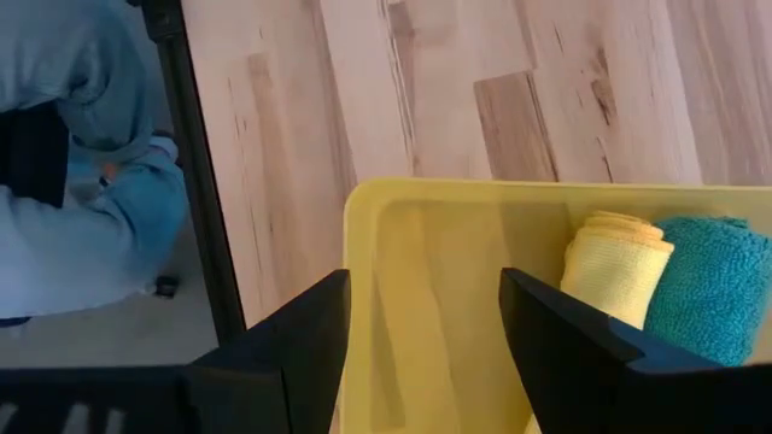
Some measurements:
Input: Would the teal towel at [708, 300] appear on the right or left if this photo were shown mirrored?
Output: Left
Input: Measuring x from the photo's centre, increasing to the right, is the teal towel at [708, 300]'s horizontal error negative or positive?
Output: Positive
